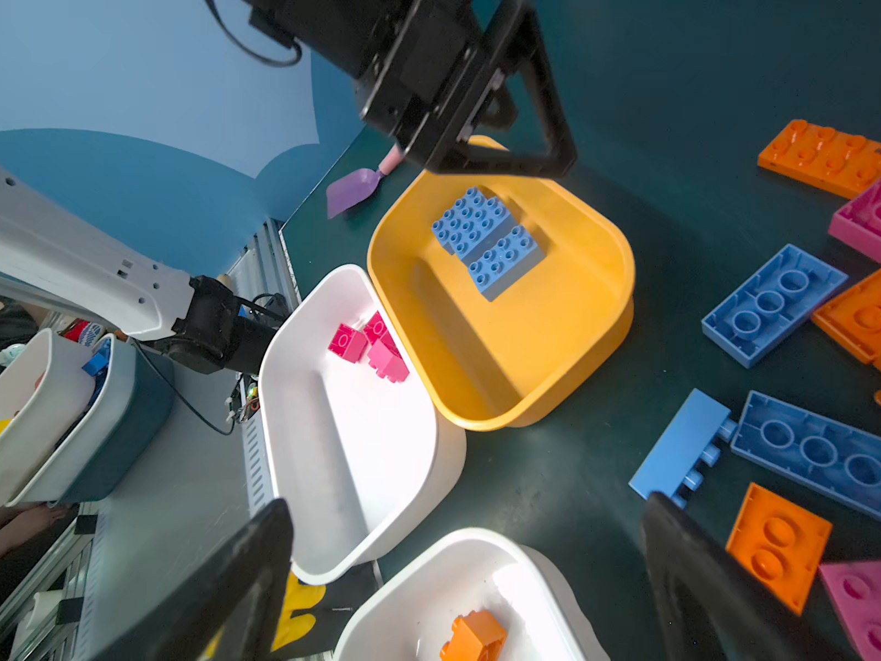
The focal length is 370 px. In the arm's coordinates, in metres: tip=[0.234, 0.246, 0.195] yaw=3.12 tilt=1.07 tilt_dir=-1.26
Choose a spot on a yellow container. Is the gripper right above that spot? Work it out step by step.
Yellow container: at (501, 356)
Going straight down, the gripper lands at: (607, 521)
Offset right in the picture: about -0.064 m
Offset up in the picture: about 0.117 m
Picture right, in the arm's axes = (cos(yaw), sin(yaw)) = (cos(3.12), sin(3.12)) = (-1.000, 0.022)
Picture up, in the arm's axes = (-sin(yaw), cos(yaw)) = (-0.022, -1.000)
Move = offset right * picture right + offset up * picture up = -0.064 * (-1.000, 0.022) + 0.117 * (-0.022, -1.000) = (0.061, -0.118) m
New position = tip + move = (0.234, 0.246) + (0.061, -0.118) = (0.295, 0.128) m
Length of the move = sqrt(0.061^2 + (-0.118)^2) = 0.133 m
Lined up (within 0.02 m)? 0.133 >= 0.02, so no
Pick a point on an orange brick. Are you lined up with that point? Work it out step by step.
Orange brick: at (836, 161)
Going straight down, the gripper lands at: (607, 521)
Offset right in the picture: about 0.177 m
Offset up in the picture: about 0.180 m
Picture right, in the arm's axes = (cos(yaw), sin(yaw)) = (cos(3.12), sin(3.12)) = (-1.000, 0.022)
Picture up, in the arm's axes = (-sin(yaw), cos(yaw)) = (-0.022, -1.000)
Move = offset right * picture right + offset up * picture up = 0.177 * (-1.000, 0.022) + 0.180 * (-0.022, -1.000) = (-0.181, -0.176) m
New position = tip + move = (0.234, 0.246) + (-0.181, -0.176) = (0.053, 0.070) m
Length of the move = sqrt((-0.181)^2 + (-0.176)^2) = 0.252 m
Lined up (within 0.02 m)? 0.252 >= 0.02, so no
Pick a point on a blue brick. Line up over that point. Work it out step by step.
Blue brick: at (777, 299)
Going straight down, the gripper lands at: (607, 521)
Offset right in the picture: about 0.119 m
Offset up in the picture: about 0.103 m
Picture right, in the arm's axes = (cos(yaw), sin(yaw)) = (cos(3.12), sin(3.12)) = (-1.000, 0.022)
Picture up, in the arm's axes = (-sin(yaw), cos(yaw)) = (-0.022, -1.000)
Move = offset right * picture right + offset up * picture up = 0.119 * (-1.000, 0.022) + 0.103 * (-0.022, -1.000) = (-0.121, -0.100) m
New position = tip + move = (0.234, 0.246) + (-0.121, -0.100) = (0.113, 0.146) m
Length of the move = sqrt((-0.121)^2 + (-0.100)^2) = 0.157 m
Already lined up (within 0.02 m)? 0.157 >= 0.02, so no
